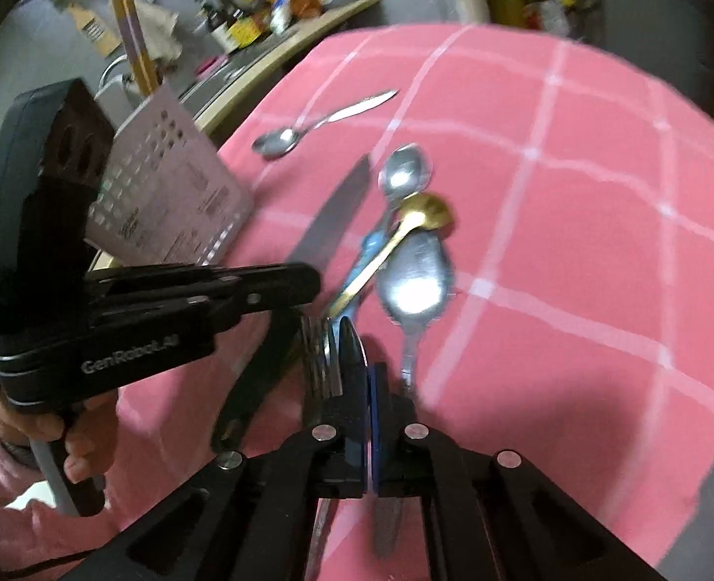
What depth would a depth sensor at the camera report for point (x=440, y=307)? Give it in inches. Roughly is fine. Answer in a sentence. -> The depth of point (x=440, y=307) is 6 inches.
What's the distance to the knife @ (x=331, y=215) from the camera position? Give it in inches. Roughly is fine. Answer in a sentence. -> The knife @ (x=331, y=215) has a depth from the camera of 8 inches.
Point (x=535, y=92) and point (x=555, y=439): which of them is farther from the lens? Answer in a sentence. -> In terms of distance to the camera, between point (x=535, y=92) and point (x=555, y=439) the larger belongs to point (x=535, y=92).
What is the distance between the camera and point (x=190, y=88)? Give it in inches. Roughly is fine. Answer in a sentence. -> The camera sees point (x=190, y=88) at a depth of 29 inches.
Does point (x=441, y=187) lie farther from the camera than point (x=256, y=494)? -> yes
Distance between the knife @ (x=331, y=215) and point (x=190, y=88) please
Give it in inches. Roughly is fine. Answer in a sentence. -> The straight-line distance between the knife @ (x=331, y=215) and point (x=190, y=88) is 39 inches.
If I'm looking through this camera, how far away is point (x=369, y=57)? Give it in inches. Roughly is fine. Answer in a sentence. -> Along the camera's viewing axis, point (x=369, y=57) is 10 inches out.
